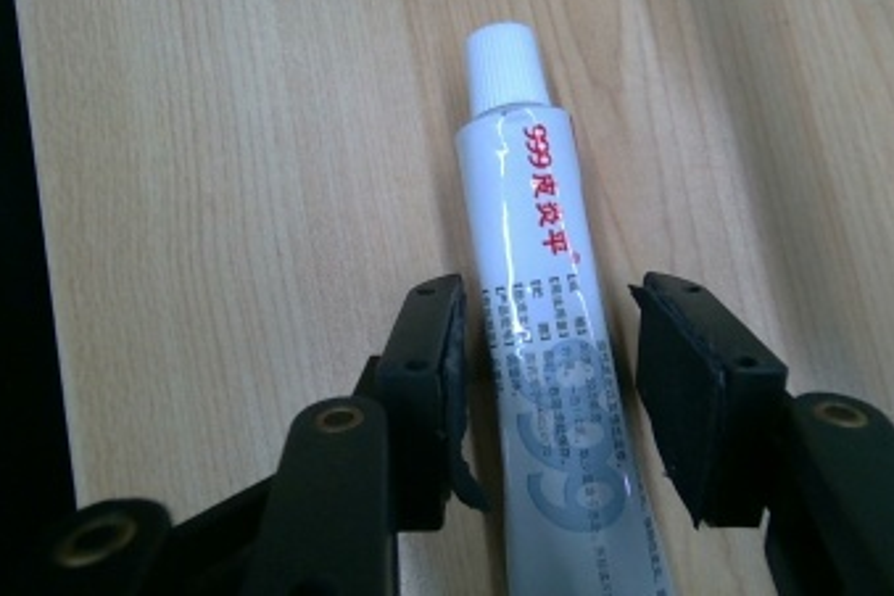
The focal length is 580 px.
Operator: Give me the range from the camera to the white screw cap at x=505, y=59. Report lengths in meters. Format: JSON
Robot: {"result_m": 0.104}
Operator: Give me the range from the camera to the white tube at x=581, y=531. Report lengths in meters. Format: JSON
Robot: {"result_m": 0.092}
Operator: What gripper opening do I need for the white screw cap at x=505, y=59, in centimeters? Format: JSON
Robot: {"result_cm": 1.3}
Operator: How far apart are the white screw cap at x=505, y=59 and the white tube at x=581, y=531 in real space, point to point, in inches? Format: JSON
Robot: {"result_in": 3.3}
